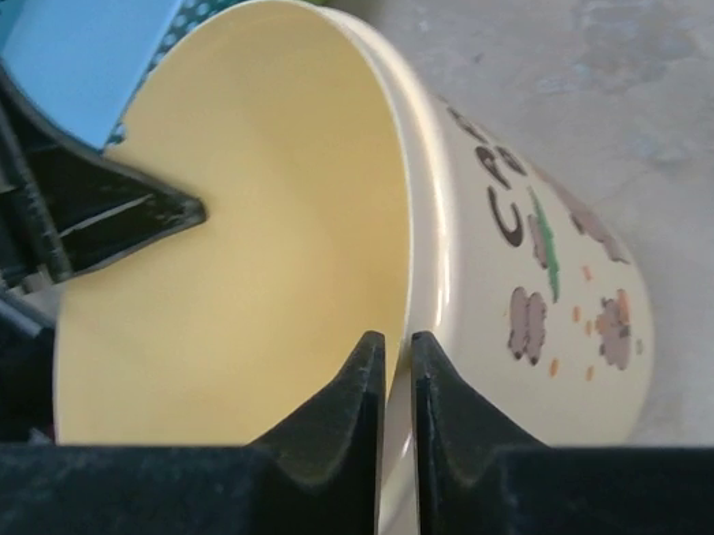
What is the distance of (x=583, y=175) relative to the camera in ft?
1.413

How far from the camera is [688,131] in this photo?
0.409m

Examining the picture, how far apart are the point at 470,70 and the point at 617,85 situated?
0.366 feet

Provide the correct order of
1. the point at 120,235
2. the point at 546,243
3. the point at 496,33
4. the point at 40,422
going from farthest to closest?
the point at 40,422, the point at 496,33, the point at 120,235, the point at 546,243

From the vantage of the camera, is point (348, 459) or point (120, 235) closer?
point (348, 459)

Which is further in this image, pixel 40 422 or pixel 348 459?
pixel 40 422

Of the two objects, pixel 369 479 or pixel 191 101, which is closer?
pixel 369 479

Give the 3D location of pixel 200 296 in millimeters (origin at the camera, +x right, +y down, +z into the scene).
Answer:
(-81, 16, 317)

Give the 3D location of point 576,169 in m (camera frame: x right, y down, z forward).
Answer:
(0.165, -0.073, 0.432)

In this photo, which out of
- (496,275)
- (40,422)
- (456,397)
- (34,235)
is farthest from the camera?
(40,422)

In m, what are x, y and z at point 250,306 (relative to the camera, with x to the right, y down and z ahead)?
(-0.055, 0.021, 0.316)

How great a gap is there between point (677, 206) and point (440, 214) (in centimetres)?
32.9

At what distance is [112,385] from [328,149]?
0.508 ft

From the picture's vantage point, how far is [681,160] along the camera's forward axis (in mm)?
410

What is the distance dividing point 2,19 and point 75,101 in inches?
3.63

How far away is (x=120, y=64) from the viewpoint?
0.533m

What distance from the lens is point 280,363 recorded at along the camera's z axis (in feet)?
1.006

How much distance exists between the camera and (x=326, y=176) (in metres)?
0.289

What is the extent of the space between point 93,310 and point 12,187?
7.1 cm

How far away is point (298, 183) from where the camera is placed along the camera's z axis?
0.984 feet

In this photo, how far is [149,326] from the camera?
0.311m

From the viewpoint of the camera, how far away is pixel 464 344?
0.157 m

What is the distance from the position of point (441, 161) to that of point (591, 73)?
0.332 metres
